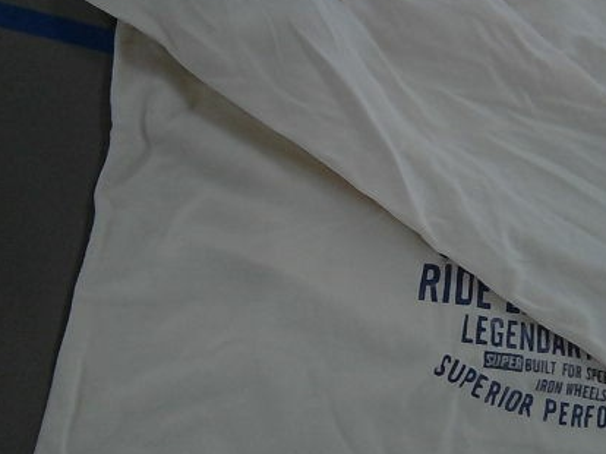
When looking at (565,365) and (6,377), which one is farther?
(565,365)

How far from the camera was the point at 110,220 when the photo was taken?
273 mm

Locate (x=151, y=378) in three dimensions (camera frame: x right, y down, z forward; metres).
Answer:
(-0.058, 0.058, 0.268)

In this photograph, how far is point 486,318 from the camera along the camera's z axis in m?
0.296

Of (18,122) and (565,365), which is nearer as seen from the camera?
(18,122)

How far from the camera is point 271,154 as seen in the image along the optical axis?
28.7 cm

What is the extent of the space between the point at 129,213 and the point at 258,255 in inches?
2.08

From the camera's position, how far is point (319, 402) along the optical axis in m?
0.278

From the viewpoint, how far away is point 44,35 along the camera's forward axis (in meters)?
0.280

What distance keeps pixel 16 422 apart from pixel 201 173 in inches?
4.49

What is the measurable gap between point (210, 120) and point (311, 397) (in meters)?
0.120

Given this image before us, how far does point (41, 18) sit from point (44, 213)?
0.257 ft

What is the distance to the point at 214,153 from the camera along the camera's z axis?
0.284 meters

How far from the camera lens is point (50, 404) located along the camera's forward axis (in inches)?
10.29

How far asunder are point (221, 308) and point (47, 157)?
0.292 ft

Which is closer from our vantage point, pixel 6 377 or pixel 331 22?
pixel 6 377

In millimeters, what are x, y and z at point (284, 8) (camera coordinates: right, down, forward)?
(-8, -94, 294)

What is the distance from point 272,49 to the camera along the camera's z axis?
0.946 feet

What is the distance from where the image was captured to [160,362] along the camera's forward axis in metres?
0.269

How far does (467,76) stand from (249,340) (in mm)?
154

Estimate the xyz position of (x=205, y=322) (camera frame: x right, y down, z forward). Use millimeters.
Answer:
(-38, 38, 274)
